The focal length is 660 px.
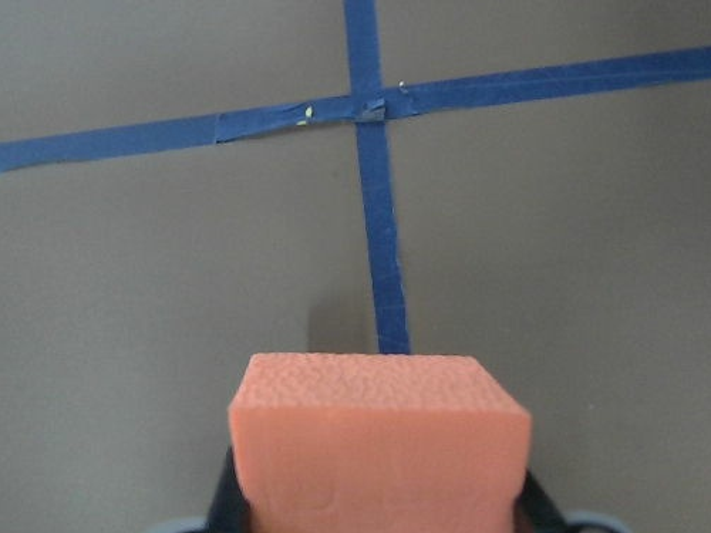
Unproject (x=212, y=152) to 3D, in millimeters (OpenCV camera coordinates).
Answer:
(-46, -37, 209)

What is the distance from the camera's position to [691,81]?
0.203 m

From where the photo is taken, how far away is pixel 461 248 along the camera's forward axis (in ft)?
0.681

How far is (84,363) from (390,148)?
0.400 ft

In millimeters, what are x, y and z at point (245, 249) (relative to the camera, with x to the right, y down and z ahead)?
(-35, -5, 210)

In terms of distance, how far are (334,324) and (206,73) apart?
90 mm

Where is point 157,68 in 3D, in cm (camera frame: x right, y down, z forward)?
(-6.4, -6.4, 20.8)

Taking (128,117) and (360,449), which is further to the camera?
(128,117)

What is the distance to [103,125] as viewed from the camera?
210 mm

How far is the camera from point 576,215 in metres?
0.206

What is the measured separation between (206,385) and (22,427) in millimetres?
65

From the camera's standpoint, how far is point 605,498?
0.210 meters

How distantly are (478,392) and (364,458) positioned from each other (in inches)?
1.05

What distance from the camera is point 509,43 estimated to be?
0.204m

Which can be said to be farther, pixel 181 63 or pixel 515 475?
pixel 181 63

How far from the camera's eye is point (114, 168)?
21.0 cm

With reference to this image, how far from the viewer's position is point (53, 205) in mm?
212

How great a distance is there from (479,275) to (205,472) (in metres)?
0.109

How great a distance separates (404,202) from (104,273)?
10.0cm

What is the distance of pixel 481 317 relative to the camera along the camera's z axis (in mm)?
209

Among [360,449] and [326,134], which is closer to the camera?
[360,449]
